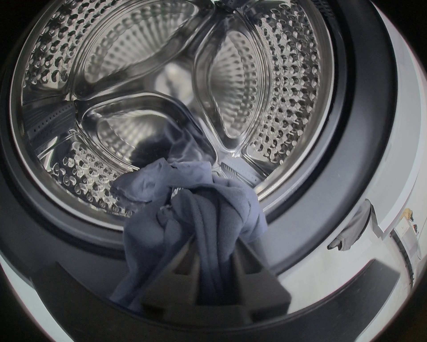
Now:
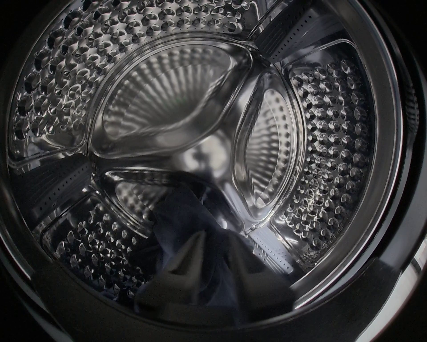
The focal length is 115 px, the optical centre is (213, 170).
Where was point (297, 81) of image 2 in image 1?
[258, 22]
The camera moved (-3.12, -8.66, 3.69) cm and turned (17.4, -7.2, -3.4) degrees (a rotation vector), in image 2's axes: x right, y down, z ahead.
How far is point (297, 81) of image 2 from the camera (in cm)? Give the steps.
In image 1: (258, 22)
Lens distortion: too large to triangulate
Depth by eye ≈ 15.0 cm
